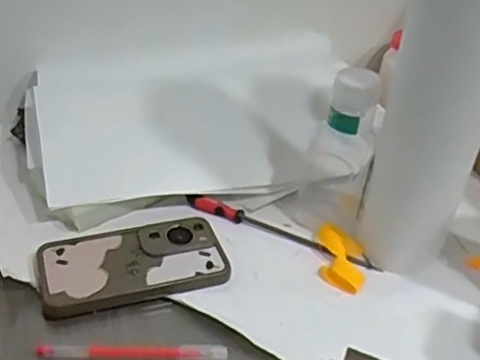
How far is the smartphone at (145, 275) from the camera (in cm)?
54.0
